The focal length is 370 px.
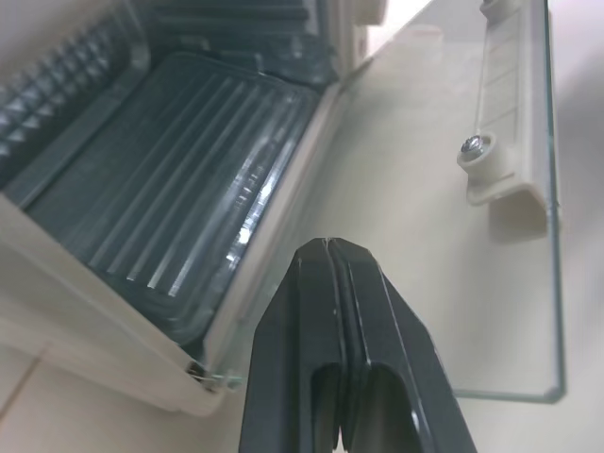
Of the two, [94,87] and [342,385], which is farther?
[94,87]

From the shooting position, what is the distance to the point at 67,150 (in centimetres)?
27.2

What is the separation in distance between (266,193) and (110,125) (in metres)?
0.148

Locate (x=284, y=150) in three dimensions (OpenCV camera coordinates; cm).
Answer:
(-1.2, -5.3, 25.6)

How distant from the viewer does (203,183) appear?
0.248 metres

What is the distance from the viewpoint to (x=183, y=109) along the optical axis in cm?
29.2

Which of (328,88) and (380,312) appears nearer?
(380,312)

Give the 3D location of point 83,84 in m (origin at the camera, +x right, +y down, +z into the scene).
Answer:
(-0.169, -0.111, 0.285)

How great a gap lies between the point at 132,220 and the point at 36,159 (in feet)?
0.324

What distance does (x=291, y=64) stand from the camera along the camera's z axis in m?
0.287

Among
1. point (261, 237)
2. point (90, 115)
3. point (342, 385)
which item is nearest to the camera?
point (342, 385)

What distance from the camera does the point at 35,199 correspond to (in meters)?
0.253

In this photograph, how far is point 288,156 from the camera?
252 millimetres

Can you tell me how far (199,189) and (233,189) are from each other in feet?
0.076

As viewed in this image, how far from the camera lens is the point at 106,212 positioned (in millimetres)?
244

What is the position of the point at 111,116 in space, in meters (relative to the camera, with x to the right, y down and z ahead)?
(-0.151, -0.089, 0.293)

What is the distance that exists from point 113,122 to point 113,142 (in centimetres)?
2.2

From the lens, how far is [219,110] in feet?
0.940

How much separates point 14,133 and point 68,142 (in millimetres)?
32

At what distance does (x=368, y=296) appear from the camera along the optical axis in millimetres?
68

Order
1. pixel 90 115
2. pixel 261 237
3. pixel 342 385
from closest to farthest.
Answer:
pixel 342 385 < pixel 261 237 < pixel 90 115

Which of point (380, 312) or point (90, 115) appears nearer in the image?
point (380, 312)

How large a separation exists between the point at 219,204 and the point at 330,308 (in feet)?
0.597
